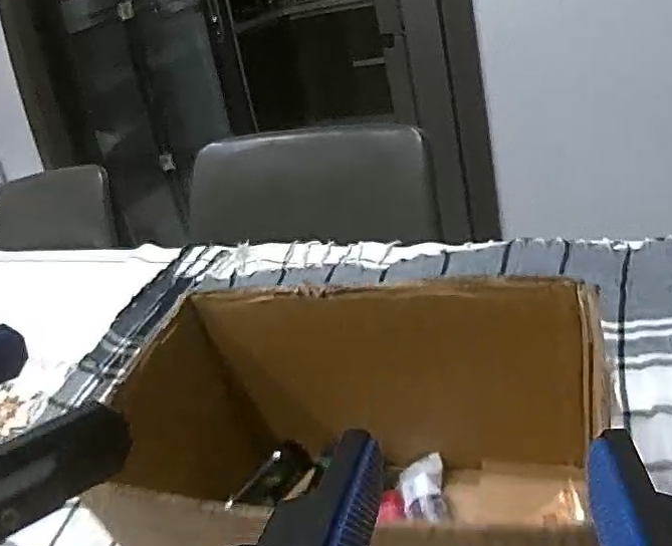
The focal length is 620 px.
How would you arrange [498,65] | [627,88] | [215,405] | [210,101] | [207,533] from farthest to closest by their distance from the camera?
1. [210,101]
2. [498,65]
3. [627,88]
4. [215,405]
5. [207,533]

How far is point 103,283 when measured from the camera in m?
0.82

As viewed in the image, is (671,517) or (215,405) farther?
(215,405)

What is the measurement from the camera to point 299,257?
0.72 metres

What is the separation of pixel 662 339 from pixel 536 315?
0.710 ft

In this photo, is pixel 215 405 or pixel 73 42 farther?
pixel 73 42

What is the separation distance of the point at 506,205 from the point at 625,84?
420 millimetres

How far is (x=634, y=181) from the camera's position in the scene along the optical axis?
50.86 inches

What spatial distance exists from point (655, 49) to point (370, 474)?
4.272ft

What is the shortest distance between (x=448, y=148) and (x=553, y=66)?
0.37 metres

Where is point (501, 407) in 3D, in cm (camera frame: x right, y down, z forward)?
(9.4, 7.9, 34.3)

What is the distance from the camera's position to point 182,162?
1956mm

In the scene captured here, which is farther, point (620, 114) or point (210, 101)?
point (210, 101)

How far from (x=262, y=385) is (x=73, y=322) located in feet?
1.49

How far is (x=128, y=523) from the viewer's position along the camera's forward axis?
10.13 inches

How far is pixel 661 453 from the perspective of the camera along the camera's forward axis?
0.35 m

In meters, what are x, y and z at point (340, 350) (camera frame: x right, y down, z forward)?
(0.002, 0.044, 0.355)

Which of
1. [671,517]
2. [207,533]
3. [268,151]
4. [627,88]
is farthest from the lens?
[627,88]

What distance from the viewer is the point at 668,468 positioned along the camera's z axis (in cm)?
34.0

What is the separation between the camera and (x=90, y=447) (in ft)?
0.43

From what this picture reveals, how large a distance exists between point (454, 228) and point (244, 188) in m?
0.87

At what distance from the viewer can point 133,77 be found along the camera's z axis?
1855 millimetres

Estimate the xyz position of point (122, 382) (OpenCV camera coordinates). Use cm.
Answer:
(-11.4, 5.5, 30.8)
